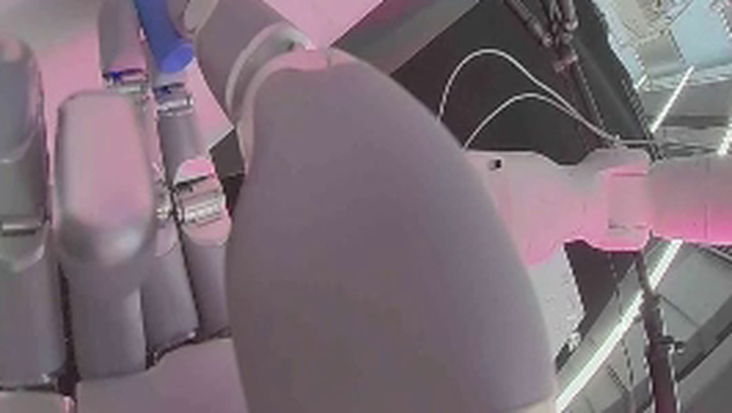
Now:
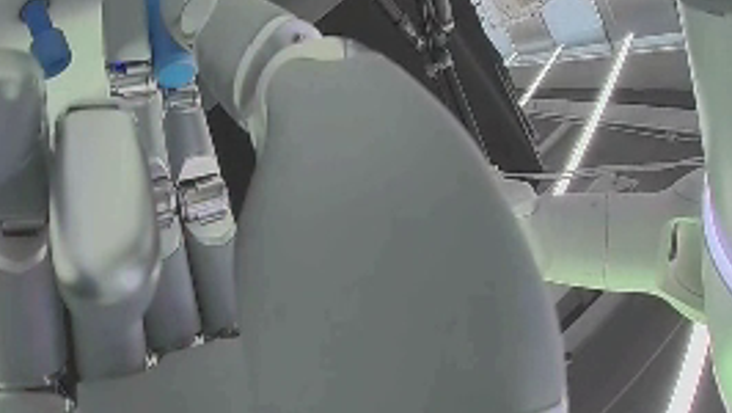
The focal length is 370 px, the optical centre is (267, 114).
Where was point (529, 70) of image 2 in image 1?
[660, 95]
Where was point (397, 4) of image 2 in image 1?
[526, 5]
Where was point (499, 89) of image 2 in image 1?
[624, 102]
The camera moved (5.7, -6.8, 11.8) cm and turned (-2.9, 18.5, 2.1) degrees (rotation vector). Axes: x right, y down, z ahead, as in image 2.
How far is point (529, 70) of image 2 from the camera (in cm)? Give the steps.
Same point in image 1: (660, 95)
Lens distortion: too large to triangulate
Depth ≈ 433.7 cm
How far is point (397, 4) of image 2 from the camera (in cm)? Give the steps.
Same point in image 1: (526, 5)
Lens distortion: too large to triangulate
Depth ≈ 68.9 cm
